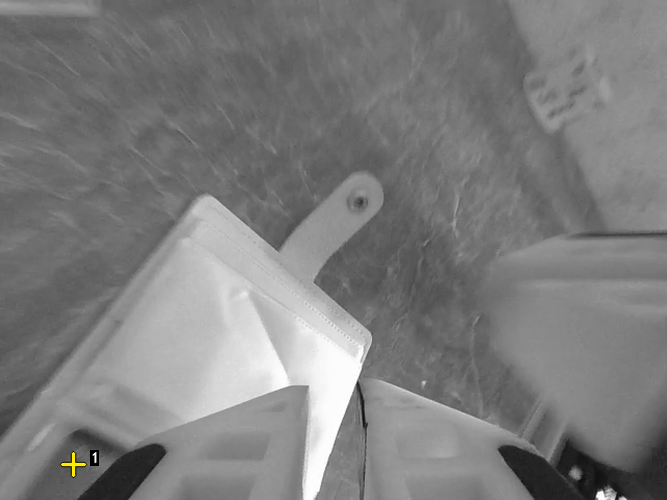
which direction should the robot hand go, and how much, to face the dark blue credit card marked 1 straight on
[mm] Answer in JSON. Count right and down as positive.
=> {"right_mm": -72, "down_mm": 30}
